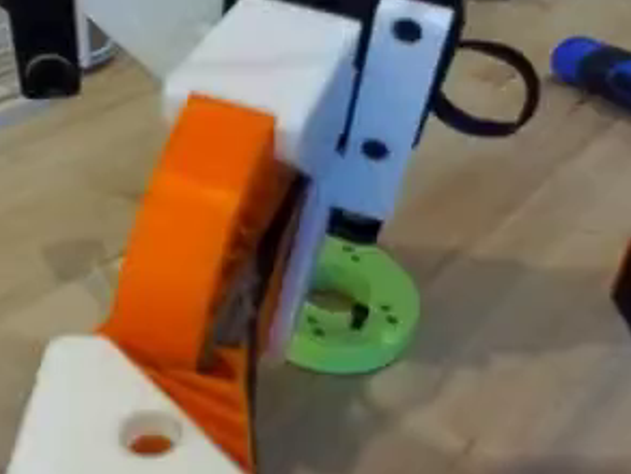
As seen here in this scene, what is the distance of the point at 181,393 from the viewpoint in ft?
0.396

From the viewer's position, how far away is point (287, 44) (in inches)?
7.16

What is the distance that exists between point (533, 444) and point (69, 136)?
0.353 metres

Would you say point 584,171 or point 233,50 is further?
point 584,171

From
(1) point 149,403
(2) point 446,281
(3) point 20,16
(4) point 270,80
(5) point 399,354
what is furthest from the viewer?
(2) point 446,281

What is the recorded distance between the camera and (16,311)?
39.1 centimetres

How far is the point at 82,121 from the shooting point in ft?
1.789

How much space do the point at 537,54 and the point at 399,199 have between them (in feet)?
0.948

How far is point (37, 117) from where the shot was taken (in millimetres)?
541

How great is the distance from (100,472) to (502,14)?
2.507 feet

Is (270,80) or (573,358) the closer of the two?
(270,80)

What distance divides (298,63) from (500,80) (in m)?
0.526

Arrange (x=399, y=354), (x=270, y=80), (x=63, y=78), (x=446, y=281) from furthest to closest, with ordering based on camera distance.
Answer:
1. (x=446, y=281)
2. (x=399, y=354)
3. (x=63, y=78)
4. (x=270, y=80)

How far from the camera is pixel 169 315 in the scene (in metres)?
0.107

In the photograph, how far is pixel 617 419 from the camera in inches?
15.26

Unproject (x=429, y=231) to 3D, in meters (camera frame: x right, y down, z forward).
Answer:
(0.069, -0.003, 0.489)

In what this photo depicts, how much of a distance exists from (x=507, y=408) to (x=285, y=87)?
264 mm

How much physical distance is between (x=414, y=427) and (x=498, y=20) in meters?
0.520

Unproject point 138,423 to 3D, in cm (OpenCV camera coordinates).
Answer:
(-2.5, 2.6, 10.9)

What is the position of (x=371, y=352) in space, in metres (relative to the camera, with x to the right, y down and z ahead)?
(0.026, 0.055, 0.380)

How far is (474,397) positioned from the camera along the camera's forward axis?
38.7cm

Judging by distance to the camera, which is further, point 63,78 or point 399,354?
point 399,354

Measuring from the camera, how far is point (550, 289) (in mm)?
459
